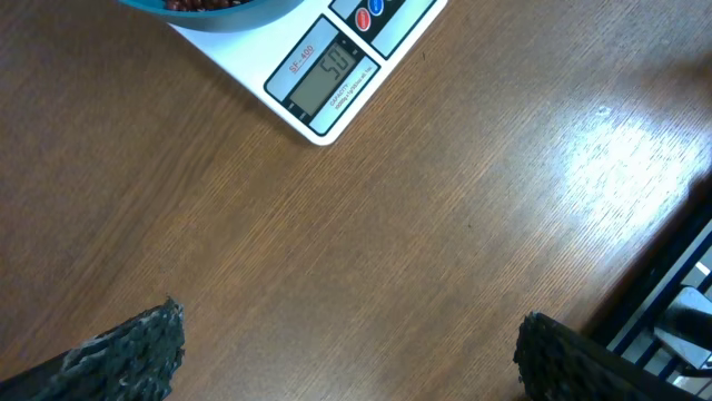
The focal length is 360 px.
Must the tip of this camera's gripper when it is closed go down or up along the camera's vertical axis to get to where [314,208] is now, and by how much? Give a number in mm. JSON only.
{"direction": "up", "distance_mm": 28}

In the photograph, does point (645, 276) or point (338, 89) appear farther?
point (645, 276)

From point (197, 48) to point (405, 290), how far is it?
23.4 centimetres

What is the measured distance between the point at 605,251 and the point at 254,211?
0.929 ft

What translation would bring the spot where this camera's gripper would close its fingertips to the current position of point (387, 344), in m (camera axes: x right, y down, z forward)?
(0.025, 0.080, 0.189)

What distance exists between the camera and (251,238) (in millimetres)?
277

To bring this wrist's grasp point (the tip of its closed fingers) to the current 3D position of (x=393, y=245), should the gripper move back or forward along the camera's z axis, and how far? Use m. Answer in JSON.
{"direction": "forward", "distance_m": 0.187}

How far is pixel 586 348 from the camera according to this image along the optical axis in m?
0.074

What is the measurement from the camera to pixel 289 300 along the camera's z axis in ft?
0.918

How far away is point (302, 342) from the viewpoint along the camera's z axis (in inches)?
11.08

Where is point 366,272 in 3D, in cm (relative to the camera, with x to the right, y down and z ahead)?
(0.8, 5.5, 28.2)

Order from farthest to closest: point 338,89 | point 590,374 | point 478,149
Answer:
point 478,149, point 338,89, point 590,374

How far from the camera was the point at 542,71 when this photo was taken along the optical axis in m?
0.284

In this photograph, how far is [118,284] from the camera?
274 mm

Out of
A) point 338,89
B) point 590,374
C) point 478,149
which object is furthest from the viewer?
point 478,149

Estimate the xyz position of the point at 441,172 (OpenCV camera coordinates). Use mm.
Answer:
(66, -23, 282)

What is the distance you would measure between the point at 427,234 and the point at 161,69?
23.9 cm

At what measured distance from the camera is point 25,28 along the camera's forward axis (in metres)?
0.266

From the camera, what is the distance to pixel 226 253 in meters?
0.277

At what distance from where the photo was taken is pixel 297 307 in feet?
0.920

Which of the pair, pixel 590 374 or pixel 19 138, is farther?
pixel 19 138

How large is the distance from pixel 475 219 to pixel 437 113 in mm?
89

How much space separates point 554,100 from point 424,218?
5.51 inches

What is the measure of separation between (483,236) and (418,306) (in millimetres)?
75

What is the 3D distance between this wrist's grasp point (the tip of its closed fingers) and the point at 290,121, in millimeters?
192

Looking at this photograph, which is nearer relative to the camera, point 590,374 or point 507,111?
point 590,374

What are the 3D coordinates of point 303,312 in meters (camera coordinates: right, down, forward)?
(-0.042, 0.086, 0.281)
